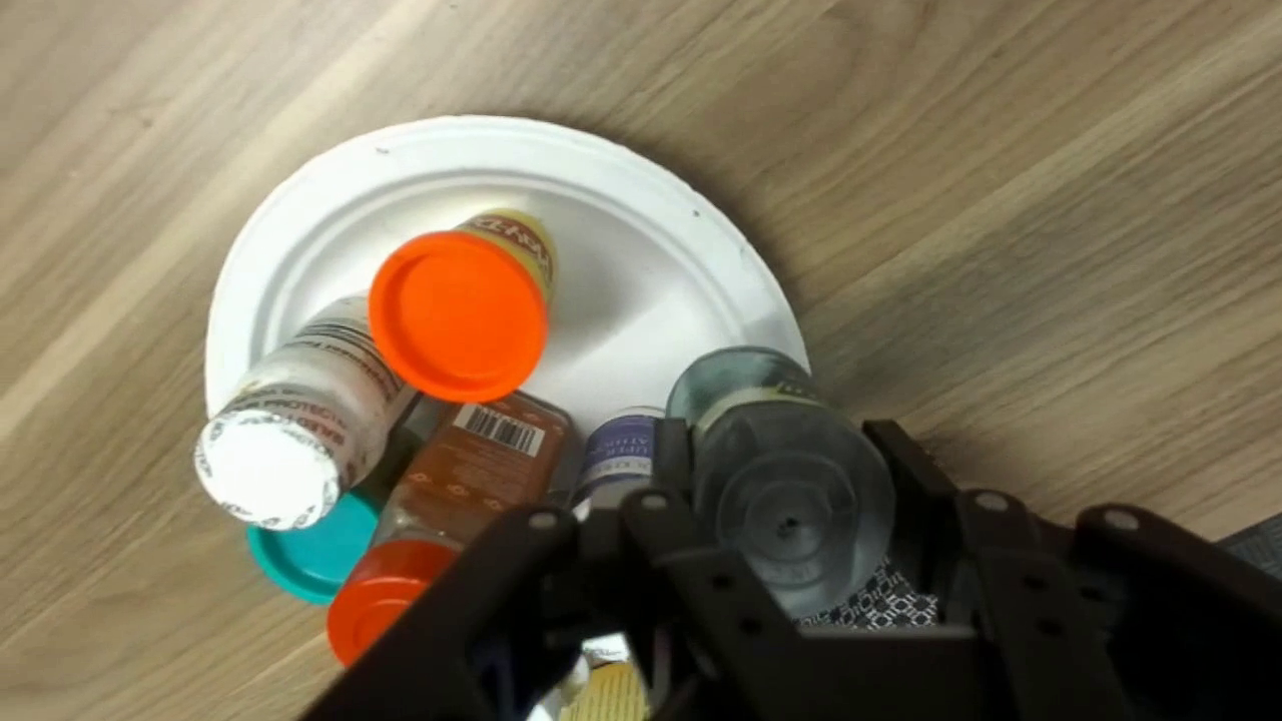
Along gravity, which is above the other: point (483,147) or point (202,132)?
Point (483,147).
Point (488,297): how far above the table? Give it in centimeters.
Around 5.4 cm.
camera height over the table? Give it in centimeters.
Around 24.5 cm.
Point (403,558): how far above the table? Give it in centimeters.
Around 10.0 cm.
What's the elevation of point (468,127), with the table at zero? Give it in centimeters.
Around 2.3 cm.
